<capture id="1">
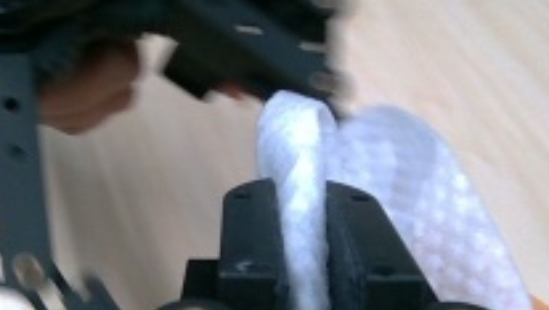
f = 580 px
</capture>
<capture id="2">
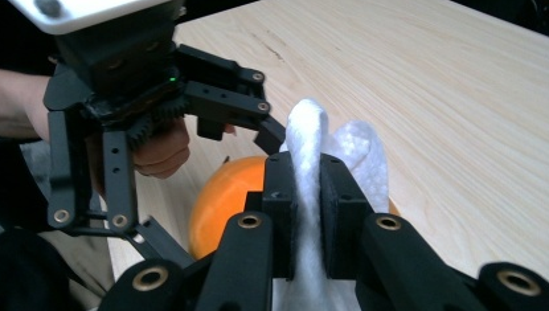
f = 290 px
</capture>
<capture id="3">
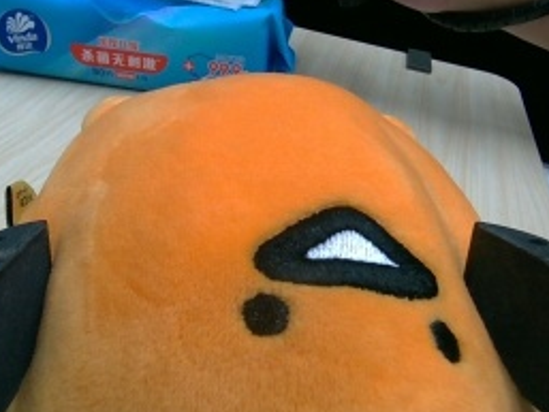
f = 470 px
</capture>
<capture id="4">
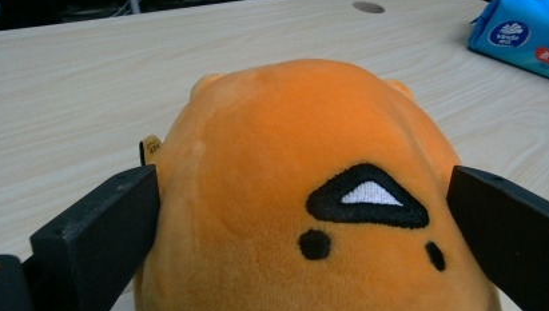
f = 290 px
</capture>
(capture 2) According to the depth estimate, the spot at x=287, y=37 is 17.5 in from the camera.
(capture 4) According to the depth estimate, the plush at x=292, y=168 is 2.7 in from the camera.
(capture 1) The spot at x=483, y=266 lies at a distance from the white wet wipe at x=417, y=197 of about 0.8 in.
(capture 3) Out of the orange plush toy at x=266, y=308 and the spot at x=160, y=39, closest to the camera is the orange plush toy at x=266, y=308.
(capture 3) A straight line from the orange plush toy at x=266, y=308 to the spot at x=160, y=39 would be 9.6 in long.
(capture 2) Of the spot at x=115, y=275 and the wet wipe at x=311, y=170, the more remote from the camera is the spot at x=115, y=275.
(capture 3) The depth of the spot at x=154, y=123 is 3.7 in.
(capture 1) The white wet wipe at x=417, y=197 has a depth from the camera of 5.3 in.
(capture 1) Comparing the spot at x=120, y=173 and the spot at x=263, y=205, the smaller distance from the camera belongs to the spot at x=263, y=205.
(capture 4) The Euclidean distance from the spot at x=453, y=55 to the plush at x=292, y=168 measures 14.7 in.
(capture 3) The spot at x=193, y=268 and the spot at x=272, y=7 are 10.1 in apart.
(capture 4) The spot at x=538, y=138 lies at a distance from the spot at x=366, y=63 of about 6.6 in.
